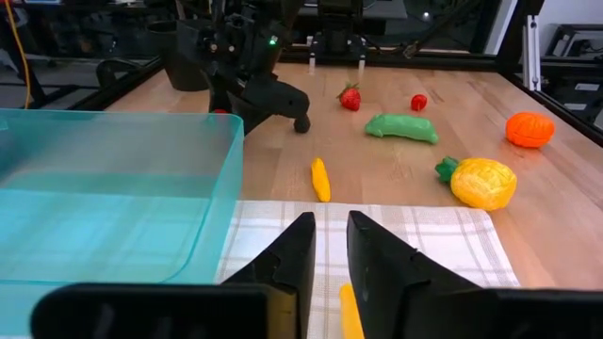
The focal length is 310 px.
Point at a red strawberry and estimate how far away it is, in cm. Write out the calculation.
Location: (349, 97)
Endpoints: (349, 83), (349, 108)
Size in pixels = 108 - 83 = 25 px
Real size: about 3.9 cm
Distance from the camera = focal length * real size / size in pixels = 310 * 3.9 / 25 = 48.4 cm
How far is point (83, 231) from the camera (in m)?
0.260
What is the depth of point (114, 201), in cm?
29.2
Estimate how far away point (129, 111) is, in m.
0.466
